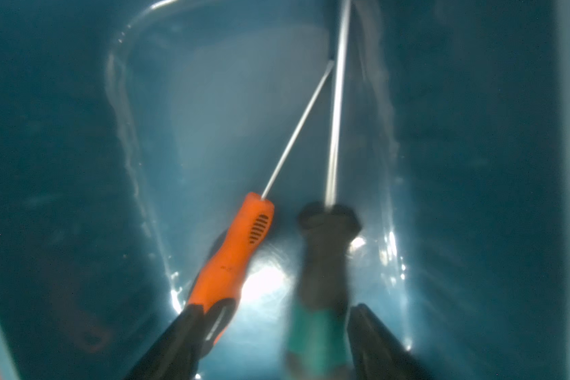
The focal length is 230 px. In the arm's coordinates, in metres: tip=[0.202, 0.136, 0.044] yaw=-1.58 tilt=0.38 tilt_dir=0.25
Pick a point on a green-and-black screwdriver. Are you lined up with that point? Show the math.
Green-and-black screwdriver: at (321, 302)
Spot straight below the gripper: (282, 277)
Gap right in the picture ≈ 0.018 m
Gap up in the picture ≈ 0.005 m, after correcting for the viewing angle (in raw pixels, the point is below the landing spot)
Picture right, in the arm's axes = (cos(yaw), sin(yaw)) = (cos(-1.58), sin(-1.58)) = (-0.009, -1.000)
Picture up, in the arm's axes = (-sin(yaw), cos(yaw)) = (1.000, -0.009)
Move = gap right · picture right + gap up · picture up = 0.018 · (-0.009, -1.000) + 0.005 · (1.000, -0.009) = (0.005, -0.018) m
Goal = tip + move = (0.202, 0.136) + (0.005, -0.018) = (0.207, 0.118) m
Distance to move = √(0.005² + (-0.018)²) = 0.019 m
Lined up (within 0.02 m)? 0.019 < 0.02, so yes
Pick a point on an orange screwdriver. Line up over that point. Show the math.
Orange screwdriver: at (233, 256)
Spot straight below the gripper: (282, 277)
Gap right in the picture ≈ -0.020 m
Gap up in the picture ≈ 0.021 m
Picture right, in the arm's axes = (cos(yaw), sin(yaw)) = (cos(-1.58), sin(-1.58)) = (-0.009, -1.000)
Picture up, in the arm's axes = (-sin(yaw), cos(yaw)) = (1.000, -0.009)
Move = gap right · picture right + gap up · picture up = -0.020 · (-0.009, -1.000) + 0.021 · (1.000, -0.009) = (0.021, 0.020) m
Goal = tip + move = (0.202, 0.136) + (0.021, 0.020) = (0.223, 0.156) m
Distance to move = √(0.021² + 0.020²) = 0.029 m
Lined up before moving (within 0.02 m)? 0.029 ≥ 0.02, so no
